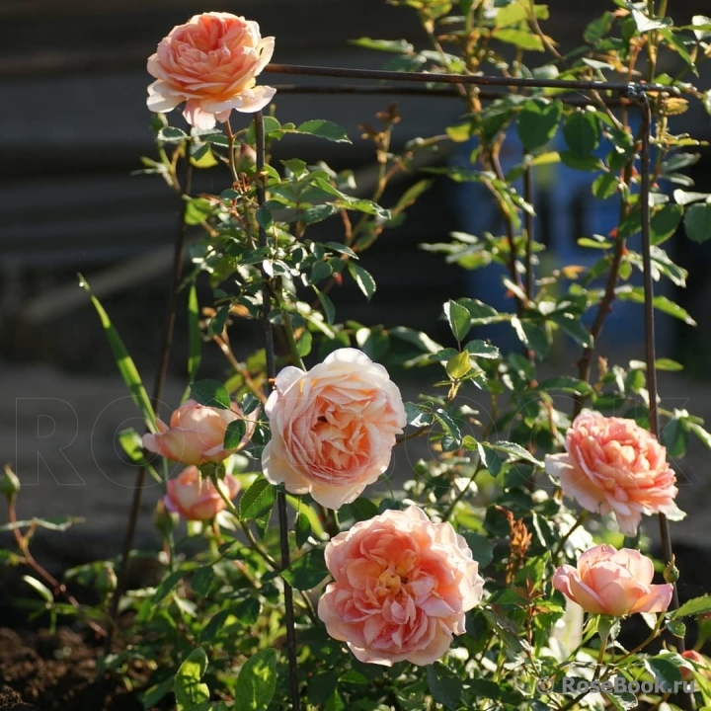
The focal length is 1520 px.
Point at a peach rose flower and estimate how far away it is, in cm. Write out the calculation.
Location: (399, 588)
Edges: (330, 633), (466, 544)
Span in the image = sqrt((466 - 330)^2 + (633 - 544)^2) = 163 px
True span: about 9.0 cm
Distance from the camera = focal length * true span / span in the image = 1520 * 9.0 / 163 = 83.9 cm
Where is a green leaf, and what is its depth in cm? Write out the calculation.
Location: (122, 359)
Edges: (79, 275), (154, 431)
Span in the image = sqrt((154 - 79)^2 + (431 - 275)^2) = 173 px
True span: about 11.9 cm
Distance from the camera = focal length * true span / span in the image = 1520 * 11.9 / 173 = 104.6 cm
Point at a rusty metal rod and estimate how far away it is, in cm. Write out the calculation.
Location: (477, 79)
Edges: (264, 70), (678, 91)
Span in the image = sqrt((678 - 264)^2 + (91 - 70)^2) = 415 px
True span: about 25.8 cm
Distance from the camera = focal length * true span / span in the image = 1520 * 25.8 / 415 = 94.5 cm
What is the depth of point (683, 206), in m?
1.048
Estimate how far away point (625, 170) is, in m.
1.077
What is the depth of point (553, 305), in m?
1.092
